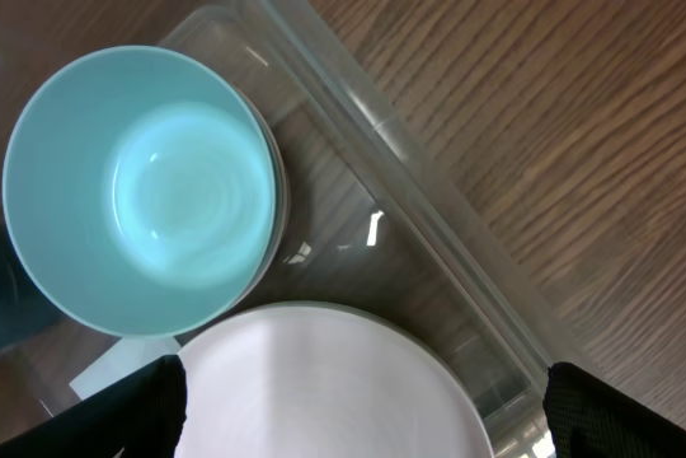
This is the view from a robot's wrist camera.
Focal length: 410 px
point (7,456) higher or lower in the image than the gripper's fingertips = lower
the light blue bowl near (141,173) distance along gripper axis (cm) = 13.4
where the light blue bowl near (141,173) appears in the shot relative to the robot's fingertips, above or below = above
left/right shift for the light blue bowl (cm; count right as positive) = -11.8
